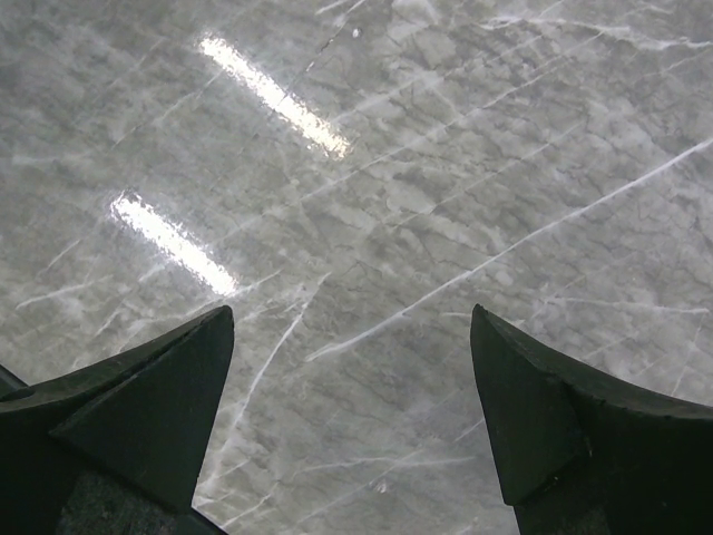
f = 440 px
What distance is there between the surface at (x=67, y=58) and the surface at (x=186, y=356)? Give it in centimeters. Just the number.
20.1

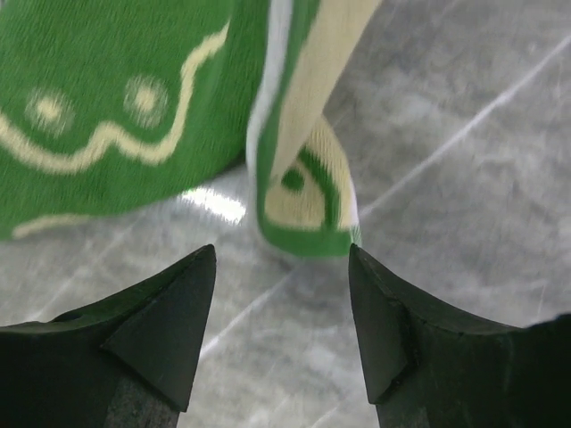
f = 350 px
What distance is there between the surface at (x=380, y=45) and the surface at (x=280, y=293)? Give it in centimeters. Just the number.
13.1

